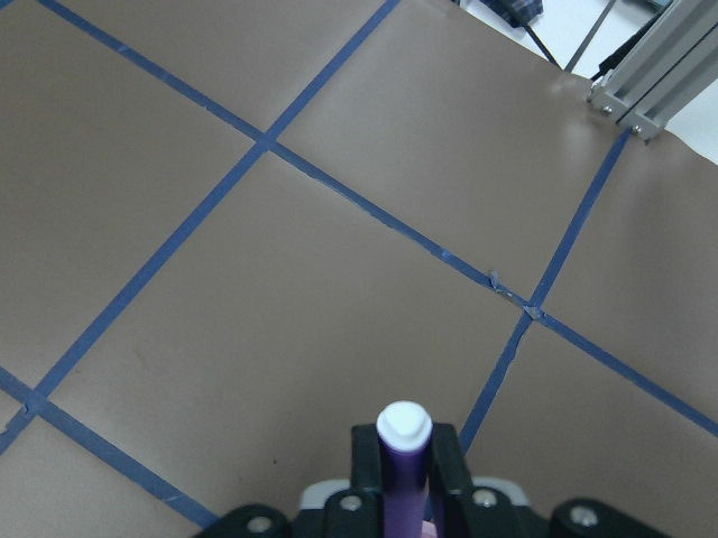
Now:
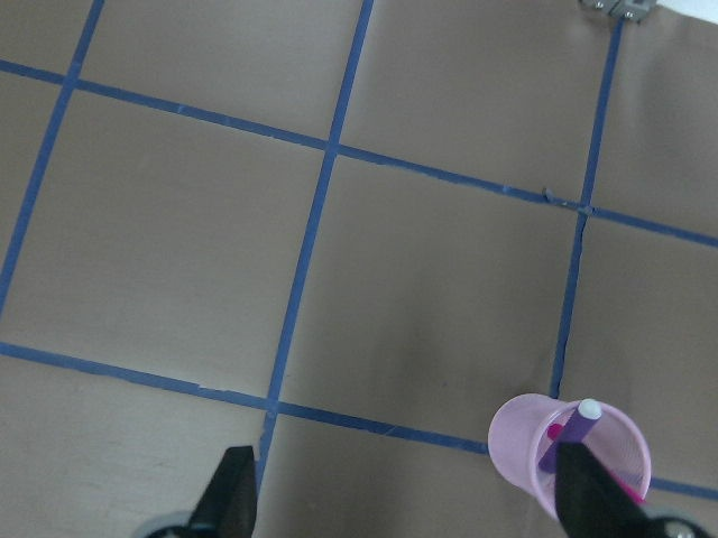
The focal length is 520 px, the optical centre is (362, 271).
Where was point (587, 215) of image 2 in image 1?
[533, 318]
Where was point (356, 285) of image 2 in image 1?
[221, 294]
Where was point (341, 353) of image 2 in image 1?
[163, 368]
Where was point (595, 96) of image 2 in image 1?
[579, 197]
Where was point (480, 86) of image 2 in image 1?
[454, 142]
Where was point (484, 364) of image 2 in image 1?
[340, 453]
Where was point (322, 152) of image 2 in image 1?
[252, 142]
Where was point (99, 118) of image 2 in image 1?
[31, 27]
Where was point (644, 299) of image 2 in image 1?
[578, 447]
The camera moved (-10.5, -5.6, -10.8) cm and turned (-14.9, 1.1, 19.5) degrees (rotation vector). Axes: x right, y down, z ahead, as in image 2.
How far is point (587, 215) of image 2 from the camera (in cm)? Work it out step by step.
Match in image 1: (533, 318)
Lens distortion: small
With the camera's turn undone = (533, 318) rotated by (14.9, -1.1, -19.5) degrees = (509, 125)
Shift in y = 125 − 215 = -90 px
Pixels from centre = 125 − 271 = -146 px
Depth = (focal length × move down − pixels from centre × move ahead) / shift = (520 × (-5.6) − (-146) × (-10.8)) / (-90) = (-2912 − 1576.8) / (-90) = -4488.8 / (-90) = 49.9 cm
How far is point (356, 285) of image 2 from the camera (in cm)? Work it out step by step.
Match in image 1: (221, 294)
Lens distortion: small
With the camera's turn undone = (221, 294) rotated by (14.9, -1.1, -19.5) degrees = (202, 208)
Shift in x = 202 − 356 = -154 px
Pixels from centre = 202 − 362 = -160 px
Depth = (focal length × move right − pixels from centre × move ahead) / shift = (520 × (-10.5) − (-160) × (-10.8)) / (-154) = (-5460 − 1728) / (-154) = -7188 / (-154) = 46.7 cm
